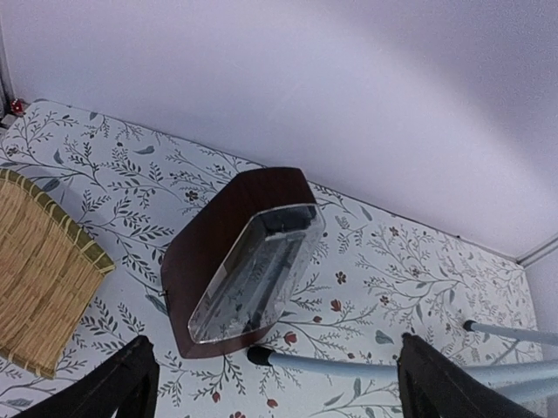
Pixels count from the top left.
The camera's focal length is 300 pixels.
1. How much more distant than pixel column 412, row 349 is pixel column 249, row 327 in millimeters? A rough figure will do. Tell me briefly.
by 139 mm
2. Which object, the metronome @ column 236, row 262 or pixel column 214, row 81, has more distance to the camera? Answer in a sentence.
Pixel column 214, row 81 is further.
3. Estimate depth: pixel column 233, row 163. Answer in millimeters. A rough figure will do. Answer in a sentence.
That's 406 mm.
